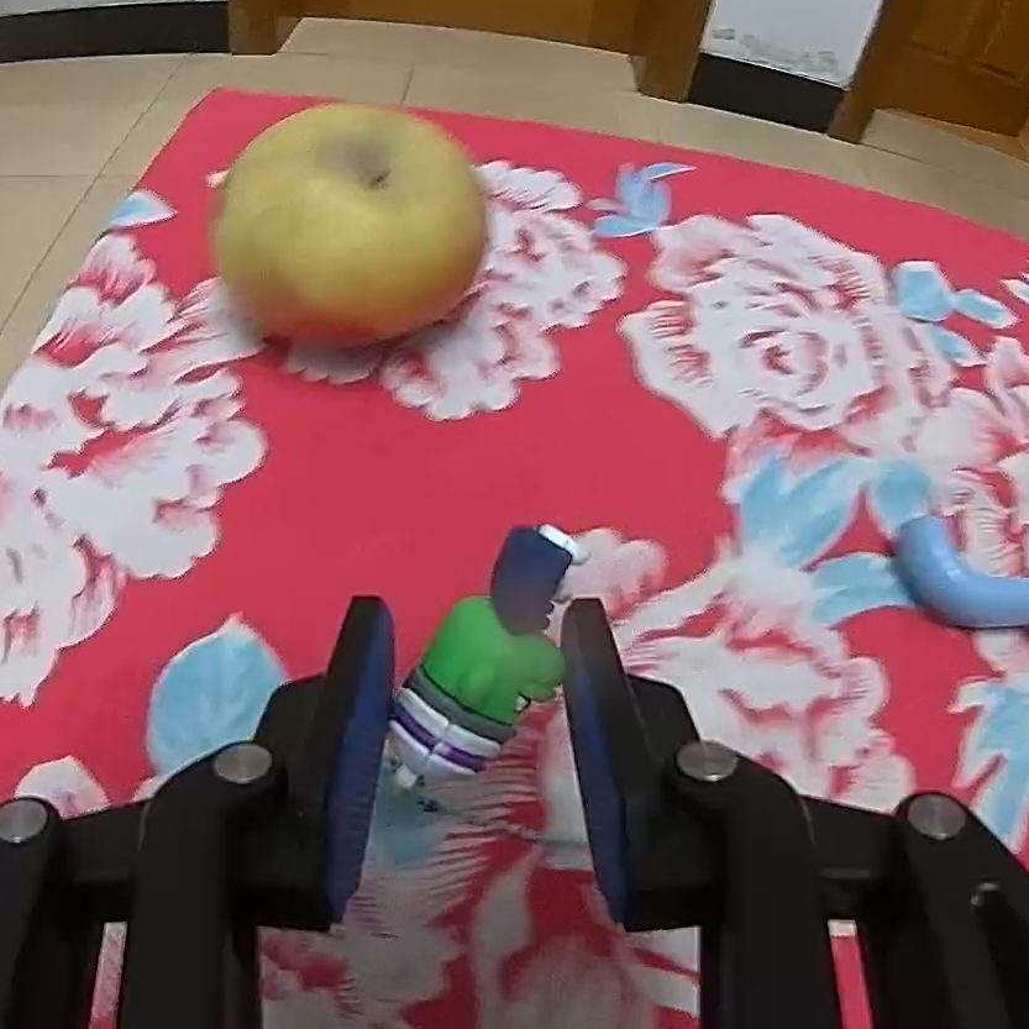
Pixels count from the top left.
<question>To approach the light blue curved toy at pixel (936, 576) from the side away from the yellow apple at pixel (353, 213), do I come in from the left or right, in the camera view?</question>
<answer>right</answer>
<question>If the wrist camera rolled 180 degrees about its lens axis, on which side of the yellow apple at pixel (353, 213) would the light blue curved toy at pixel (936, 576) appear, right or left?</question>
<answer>left</answer>
